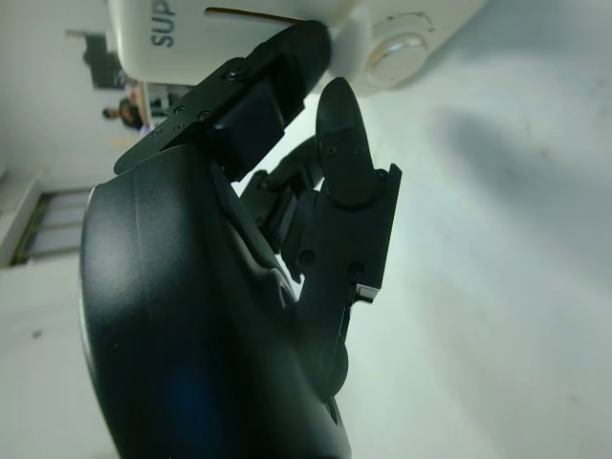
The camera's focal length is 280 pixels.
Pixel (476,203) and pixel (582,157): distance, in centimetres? Roughly 3.3 centimetres.
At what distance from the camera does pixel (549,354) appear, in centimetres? Close to 9.9 centimetres.
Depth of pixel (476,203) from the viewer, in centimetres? Around 10.7 centimetres.
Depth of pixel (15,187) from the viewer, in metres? That's 2.297 metres.
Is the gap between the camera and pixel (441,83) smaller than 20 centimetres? yes
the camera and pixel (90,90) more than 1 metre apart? yes
